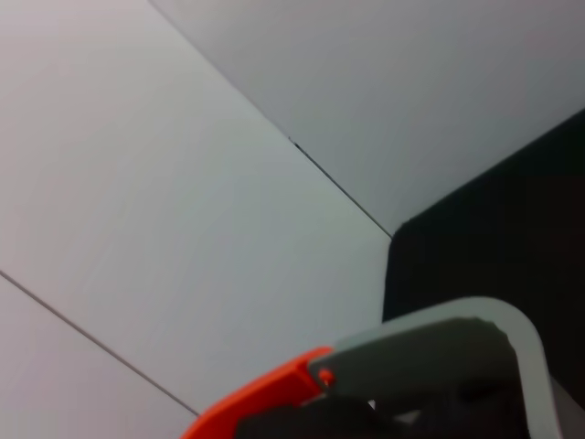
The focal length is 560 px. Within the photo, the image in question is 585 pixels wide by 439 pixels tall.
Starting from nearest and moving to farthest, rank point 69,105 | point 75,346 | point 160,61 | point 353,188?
1. point 75,346
2. point 69,105
3. point 160,61
4. point 353,188

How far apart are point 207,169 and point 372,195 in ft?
0.853

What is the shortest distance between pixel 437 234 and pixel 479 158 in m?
0.106

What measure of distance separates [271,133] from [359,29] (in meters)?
0.155

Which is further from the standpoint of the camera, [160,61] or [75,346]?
[160,61]

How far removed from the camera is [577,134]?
1.986ft

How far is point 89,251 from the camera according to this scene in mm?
418

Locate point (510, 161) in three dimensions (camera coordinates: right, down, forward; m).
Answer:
(0.268, -0.073, 0.671)

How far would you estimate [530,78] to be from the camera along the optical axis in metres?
0.622

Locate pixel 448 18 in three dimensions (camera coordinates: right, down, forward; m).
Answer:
(0.174, -0.219, 0.604)

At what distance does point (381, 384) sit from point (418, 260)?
1.364 ft

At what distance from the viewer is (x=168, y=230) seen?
48.2cm

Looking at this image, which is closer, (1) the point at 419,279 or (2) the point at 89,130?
(2) the point at 89,130

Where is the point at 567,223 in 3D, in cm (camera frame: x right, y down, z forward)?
(26.1, 0.1, 52.3)

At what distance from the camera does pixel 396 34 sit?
24.50 inches

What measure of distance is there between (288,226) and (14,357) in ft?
1.046

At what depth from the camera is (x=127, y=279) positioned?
1.406 ft

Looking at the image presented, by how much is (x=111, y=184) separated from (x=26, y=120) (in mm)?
80

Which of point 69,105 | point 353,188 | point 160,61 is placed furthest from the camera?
point 353,188

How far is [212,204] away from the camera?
53.7 cm

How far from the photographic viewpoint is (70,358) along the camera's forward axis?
0.369 metres

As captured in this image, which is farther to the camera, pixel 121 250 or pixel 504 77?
pixel 504 77

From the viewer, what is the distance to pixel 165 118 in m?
0.556
